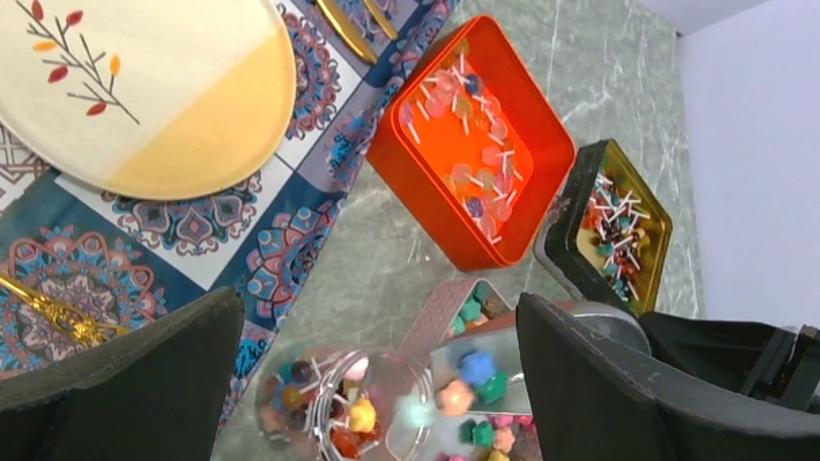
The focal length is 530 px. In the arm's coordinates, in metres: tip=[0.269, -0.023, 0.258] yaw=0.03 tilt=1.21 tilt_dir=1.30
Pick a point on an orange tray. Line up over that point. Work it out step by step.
Orange tray: at (415, 169)
Going straight down, the gripper lands at: (159, 334)
Gap right in the picture ≈ 0.175 m
Gap up in the picture ≈ 0.141 m
Picture right, in the arm's axes = (cos(yaw), sin(yaw)) = (cos(0.03), sin(0.03)) = (1.000, 0.030)
Picture up, in the arm's axes = (-sin(yaw), cos(yaw)) = (-0.030, 1.000)
Move = gap right × picture right + gap up × picture up = 0.175 × (1.000, 0.030) + 0.141 × (-0.030, 1.000) = (0.171, 0.146) m
Target = tip + move = (0.269, -0.023) + (0.171, 0.146) = (0.440, 0.123) m
Distance to move = √(0.171² + 0.146²) = 0.225 m
Lined up before moving (within 0.02 m)? 0.225 ≥ 0.02, so no
